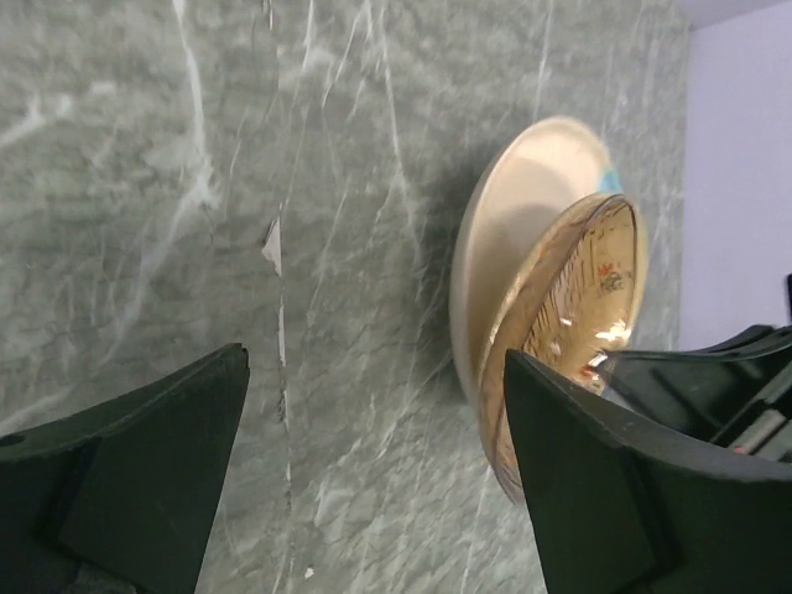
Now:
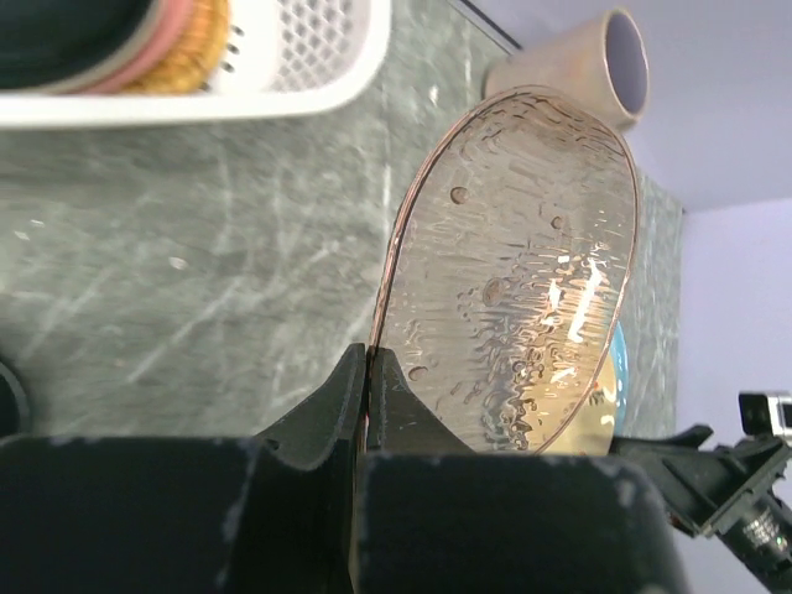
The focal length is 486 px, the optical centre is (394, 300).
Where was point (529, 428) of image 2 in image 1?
moved
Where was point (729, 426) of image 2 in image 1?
[743, 298]
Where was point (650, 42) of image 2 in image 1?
out of view
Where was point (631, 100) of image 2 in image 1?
out of view
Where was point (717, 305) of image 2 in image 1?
[732, 150]
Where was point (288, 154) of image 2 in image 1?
out of view
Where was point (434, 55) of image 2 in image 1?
out of view
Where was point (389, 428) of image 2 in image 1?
on the gripper
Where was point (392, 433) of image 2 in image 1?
on the gripper
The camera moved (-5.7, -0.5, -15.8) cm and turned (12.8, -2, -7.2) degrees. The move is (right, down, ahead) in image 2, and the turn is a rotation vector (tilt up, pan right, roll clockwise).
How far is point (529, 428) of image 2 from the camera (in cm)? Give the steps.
In image 1: it moved, so can't triangulate
Depth ~ 20.0 cm
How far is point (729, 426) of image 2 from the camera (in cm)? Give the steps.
In image 1: (743, 298)
Lens distortion: small
With the camera's turn undone = (743, 298) rotated by (-12.8, 2, 7.2) degrees = (773, 458)
Parallax in x = 773 - 729 = 44 px
Pixels from centre = 773 - 394 = 379 px
Depth = (focal length * move right - pixels from centre * move ahead) / parallax = (486 * (-5.7) - 379 * (-15.8)) / 44 = (-2770.2 - (-5988.2)) / 44 = 3218 / 44 = 73.1 cm
